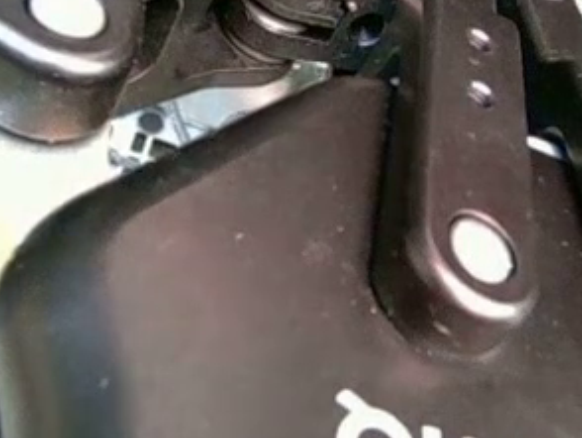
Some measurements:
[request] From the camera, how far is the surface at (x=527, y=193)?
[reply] approximately 0.07 metres
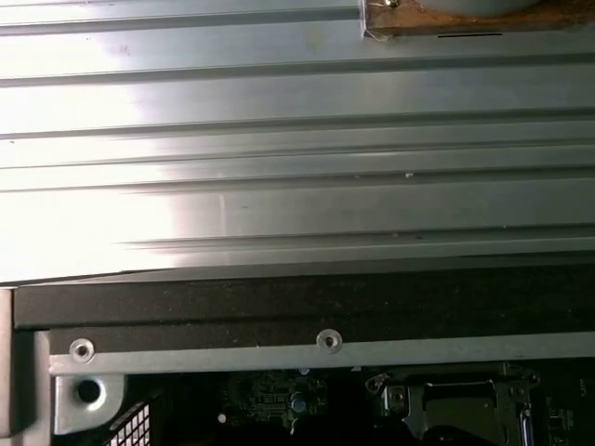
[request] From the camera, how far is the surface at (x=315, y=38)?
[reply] approximately 0.26 metres
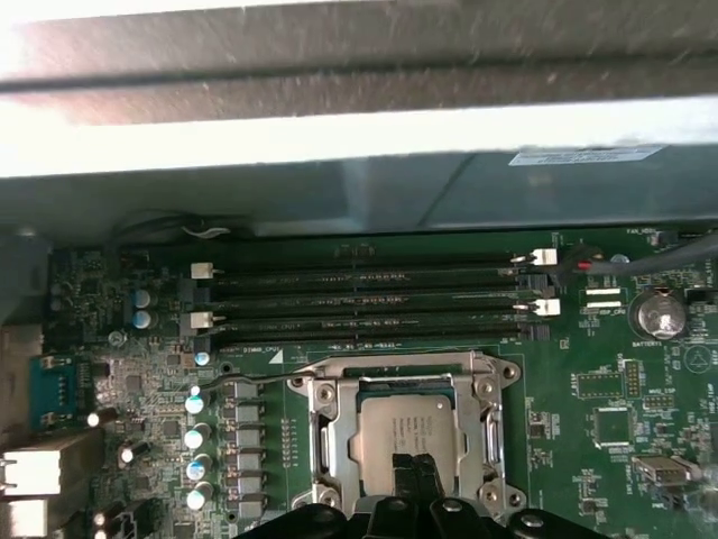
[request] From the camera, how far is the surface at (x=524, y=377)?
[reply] approximately 0.20 metres
